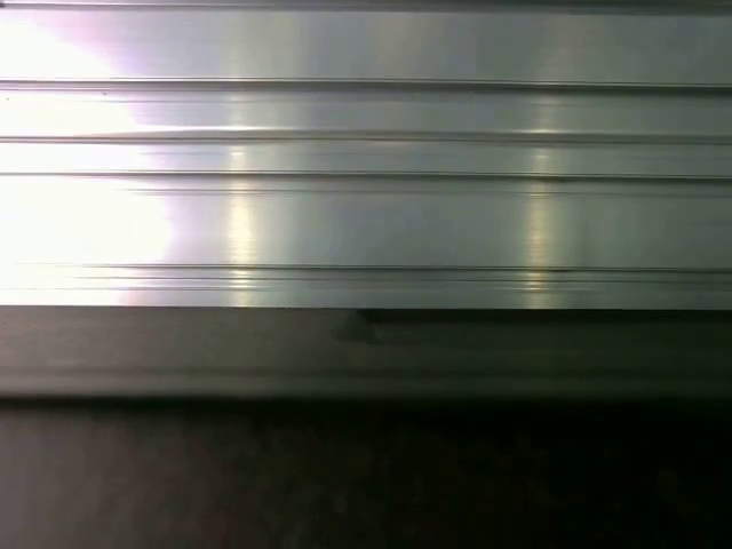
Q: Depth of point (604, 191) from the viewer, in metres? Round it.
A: 0.21m.
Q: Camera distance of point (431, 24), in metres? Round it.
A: 0.19m.
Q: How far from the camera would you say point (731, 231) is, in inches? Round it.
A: 8in.
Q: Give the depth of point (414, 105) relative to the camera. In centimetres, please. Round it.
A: 19cm.
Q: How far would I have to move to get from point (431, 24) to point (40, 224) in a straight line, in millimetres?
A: 204mm.
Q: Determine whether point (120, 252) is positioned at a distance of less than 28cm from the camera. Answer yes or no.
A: Yes.
